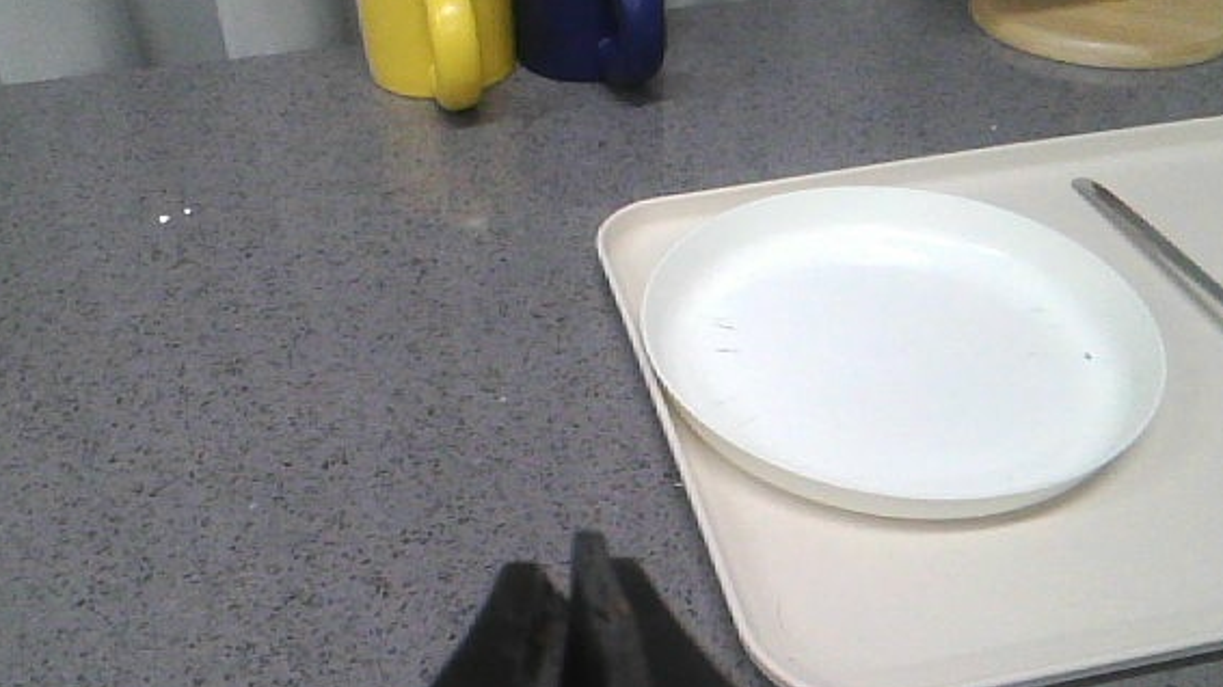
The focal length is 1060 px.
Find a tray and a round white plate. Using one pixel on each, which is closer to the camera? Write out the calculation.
Tray: at (874, 616), depth ~ 31.8 cm
Round white plate: at (902, 353), depth ~ 40.5 cm
Comparison: 31.8 < 40.5
Closer to the camera: tray
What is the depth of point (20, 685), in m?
0.316
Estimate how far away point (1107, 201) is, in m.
0.475
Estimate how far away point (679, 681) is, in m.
0.090
